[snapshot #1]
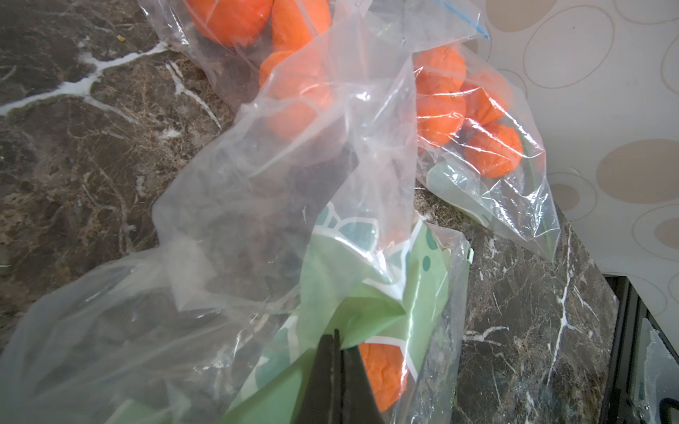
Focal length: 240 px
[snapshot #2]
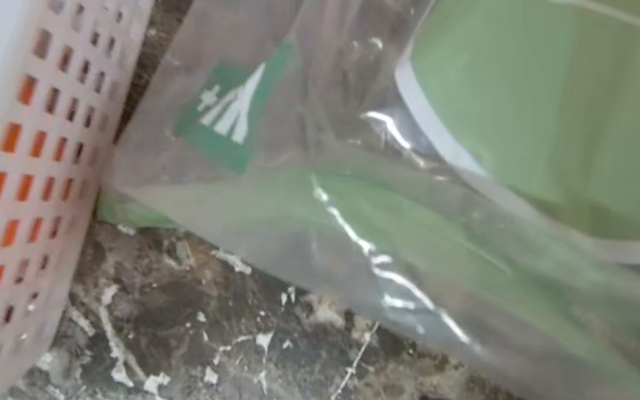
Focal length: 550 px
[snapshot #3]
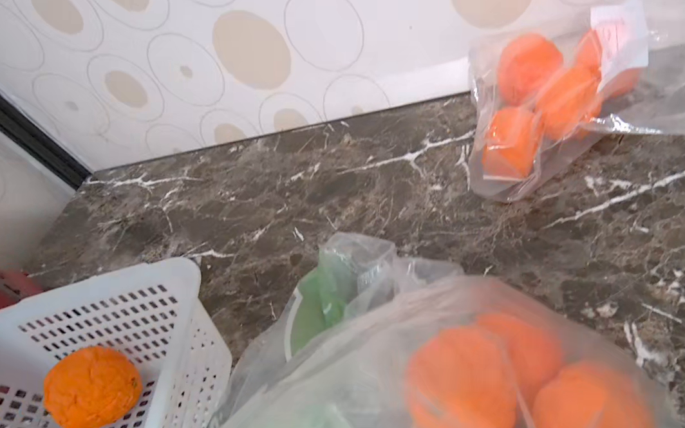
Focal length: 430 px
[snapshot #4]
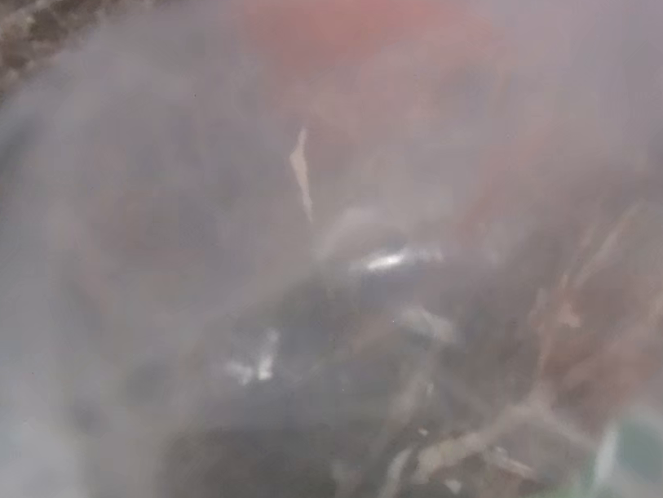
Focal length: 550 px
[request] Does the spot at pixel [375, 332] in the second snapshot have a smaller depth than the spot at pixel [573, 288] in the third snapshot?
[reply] yes
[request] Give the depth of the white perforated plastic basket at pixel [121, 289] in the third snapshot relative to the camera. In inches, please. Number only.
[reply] 17.1
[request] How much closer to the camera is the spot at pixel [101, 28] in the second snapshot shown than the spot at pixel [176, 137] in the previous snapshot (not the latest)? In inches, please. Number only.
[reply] 25.3
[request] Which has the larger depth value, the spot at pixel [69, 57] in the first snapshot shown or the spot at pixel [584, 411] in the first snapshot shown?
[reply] spot at pixel [584, 411] in the first snapshot shown
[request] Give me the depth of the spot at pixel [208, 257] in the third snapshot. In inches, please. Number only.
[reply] 22.8
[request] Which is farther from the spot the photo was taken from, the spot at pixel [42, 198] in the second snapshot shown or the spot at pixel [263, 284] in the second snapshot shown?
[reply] spot at pixel [263, 284] in the second snapshot shown
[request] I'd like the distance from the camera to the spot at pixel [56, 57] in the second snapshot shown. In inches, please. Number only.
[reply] 5.6
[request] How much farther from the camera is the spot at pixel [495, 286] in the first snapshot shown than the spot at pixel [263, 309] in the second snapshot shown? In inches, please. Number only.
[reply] 4.6
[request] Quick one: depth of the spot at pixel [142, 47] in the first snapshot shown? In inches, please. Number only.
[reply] 8.2
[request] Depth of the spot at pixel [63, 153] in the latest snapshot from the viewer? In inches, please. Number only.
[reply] 3.6
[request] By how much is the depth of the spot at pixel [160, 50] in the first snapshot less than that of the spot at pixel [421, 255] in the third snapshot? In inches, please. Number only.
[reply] 8.6
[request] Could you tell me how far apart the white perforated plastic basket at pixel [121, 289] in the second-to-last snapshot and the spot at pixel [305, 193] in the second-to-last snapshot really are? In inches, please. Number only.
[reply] 8.8
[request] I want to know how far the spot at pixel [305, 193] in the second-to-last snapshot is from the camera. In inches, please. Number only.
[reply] 22.6
